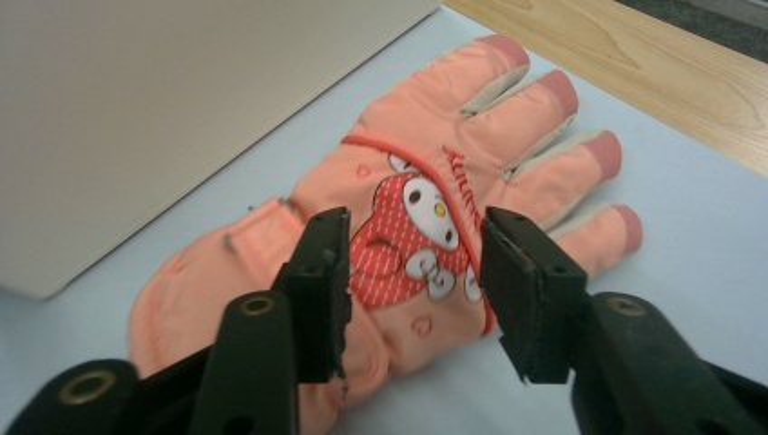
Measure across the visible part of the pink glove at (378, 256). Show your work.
Physical size ≈ 8.2 cm
Opposite edges: (324, 162), (434, 354)
Size in the image = √((434 − 324)² + (354 − 162)²) = 221 px
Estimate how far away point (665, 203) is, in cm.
17.6
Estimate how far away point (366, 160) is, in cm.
15.1
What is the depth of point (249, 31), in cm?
18.2
